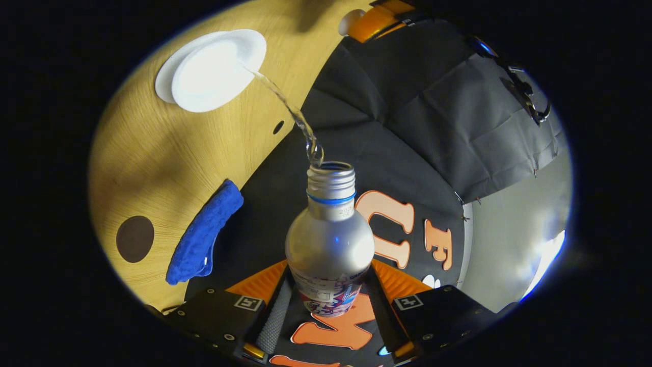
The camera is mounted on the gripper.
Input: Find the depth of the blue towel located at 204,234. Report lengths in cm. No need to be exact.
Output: 24
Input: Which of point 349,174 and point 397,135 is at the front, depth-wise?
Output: point 349,174
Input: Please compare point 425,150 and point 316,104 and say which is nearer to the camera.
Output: point 316,104
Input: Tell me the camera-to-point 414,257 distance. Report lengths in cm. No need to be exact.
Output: 56
